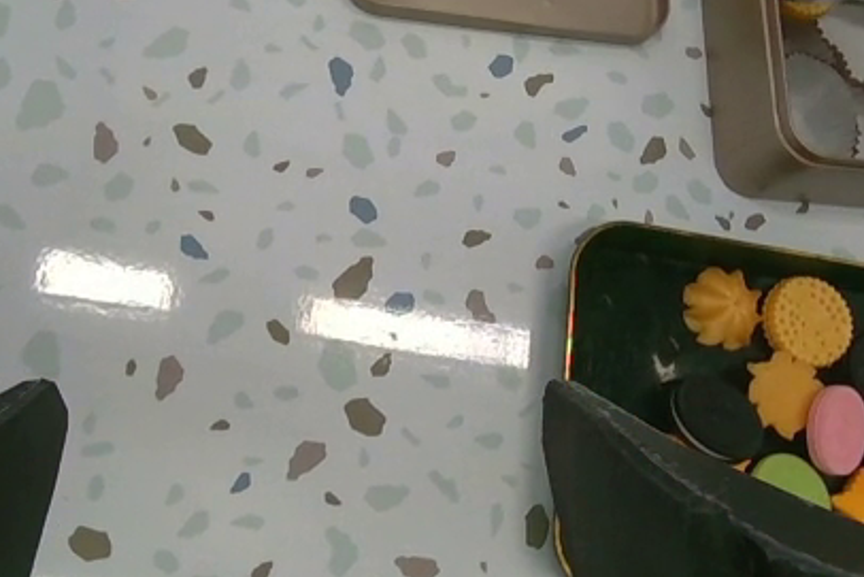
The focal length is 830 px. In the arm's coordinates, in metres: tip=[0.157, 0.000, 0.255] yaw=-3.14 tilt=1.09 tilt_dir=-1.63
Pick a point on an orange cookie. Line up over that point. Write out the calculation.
Orange cookie: pixel (784, 386)
Going straight down, the gripper lands at: (250, 440)
Offset right in the image ≈ 0.264 m
Offset up in the image ≈ 0.028 m
Image right, in the arm's axes = (cos(yaw), sin(yaw)) = (cos(-3.14), sin(-3.14)) = (-1.000, -0.002)
Image up, in the arm's axes = (-sin(yaw), cos(yaw)) = (0.002, -1.000)
Move = offset right · image right + offset up · image up = 0.264 · (-1.000, -0.002) + 0.028 · (0.002, -1.000) = (-0.264, -0.029) m
New position = tip + move = (0.157, 0.000) + (-0.264, -0.029) = (-0.107, -0.029) m
Distance to move = √((-0.264)² + (-0.029)²) = 0.266 m
Lined up before moving (within 0.02 m)? 0.266 ≥ 0.02, so no
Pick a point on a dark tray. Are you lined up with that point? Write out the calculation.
Dark tray: pixel (633, 343)
Going straight down, the gripper lands at: (250, 440)
Offset right in the image ≈ 0.192 m
Offset up in the image ≈ 0.049 m
Image right, in the arm's axes = (cos(yaw), sin(yaw)) = (cos(-3.14), sin(-3.14)) = (-1.000, -0.002)
Image up, in the arm's axes = (-sin(yaw), cos(yaw)) = (0.002, -1.000)
Move = offset right · image right + offset up · image up = 0.192 · (-1.000, -0.002) + 0.049 · (0.002, -1.000) = (-0.192, -0.049) m
New position = tip + move = (0.157, 0.000) + (-0.192, -0.049) = (-0.035, -0.049) m
Distance to move = √((-0.192)² + (-0.049)²) = 0.198 m
Lined up (within 0.02 m)? 0.198 ≥ 0.02, so no
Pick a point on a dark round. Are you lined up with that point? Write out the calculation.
Dark round: pixel (711, 414)
Going straight down, the gripper lands at: (250, 440)
Offset right in the image ≈ 0.218 m
Offset up in the image ≈ 0.013 m
Image right, in the arm's axes = (cos(yaw), sin(yaw)) = (cos(-3.14), sin(-3.14)) = (-1.000, -0.002)
Image up, in the arm's axes = (-sin(yaw), cos(yaw)) = (0.002, -1.000)
Move = offset right · image right + offset up · image up = 0.218 · (-1.000, -0.002) + 0.013 · (0.002, -1.000) = (-0.218, -0.013) m
New position = tip + move = (0.157, 0.000) + (-0.218, -0.013) = (-0.061, -0.013) m
Distance to move = √((-0.218)² + (-0.013)²) = 0.218 m
Lined up (within 0.02 m)? 0.218 ≥ 0.02, so no
